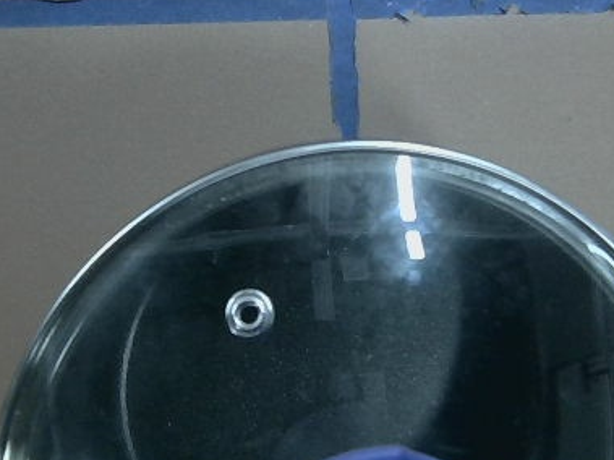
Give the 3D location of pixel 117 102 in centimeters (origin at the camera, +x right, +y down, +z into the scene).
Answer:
(-6.6, -4.4, 26.1)

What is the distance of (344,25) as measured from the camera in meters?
0.262

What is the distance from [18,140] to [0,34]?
3.6 centimetres

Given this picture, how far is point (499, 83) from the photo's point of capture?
266 millimetres

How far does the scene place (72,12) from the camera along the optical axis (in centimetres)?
25.8

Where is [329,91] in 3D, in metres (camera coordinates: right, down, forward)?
(0.008, -0.049, 0.264)

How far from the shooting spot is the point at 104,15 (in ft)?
0.849

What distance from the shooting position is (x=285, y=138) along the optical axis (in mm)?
265

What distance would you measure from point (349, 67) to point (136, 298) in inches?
4.23

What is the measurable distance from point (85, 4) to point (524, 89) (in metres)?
0.157

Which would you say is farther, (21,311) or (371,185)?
(21,311)

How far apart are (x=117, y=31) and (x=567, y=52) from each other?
0.523 feet

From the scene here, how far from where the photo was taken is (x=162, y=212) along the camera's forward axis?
0.229 metres

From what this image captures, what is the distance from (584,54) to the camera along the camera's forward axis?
0.876 feet

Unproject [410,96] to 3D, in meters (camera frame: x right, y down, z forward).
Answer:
(0.037, -0.048, 0.265)

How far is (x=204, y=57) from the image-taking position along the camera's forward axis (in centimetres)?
26.1

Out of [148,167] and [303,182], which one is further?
[148,167]

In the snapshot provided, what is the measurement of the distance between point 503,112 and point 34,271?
0.571 ft

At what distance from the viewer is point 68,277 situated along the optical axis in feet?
0.872

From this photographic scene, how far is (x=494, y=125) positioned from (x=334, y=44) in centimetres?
6.4
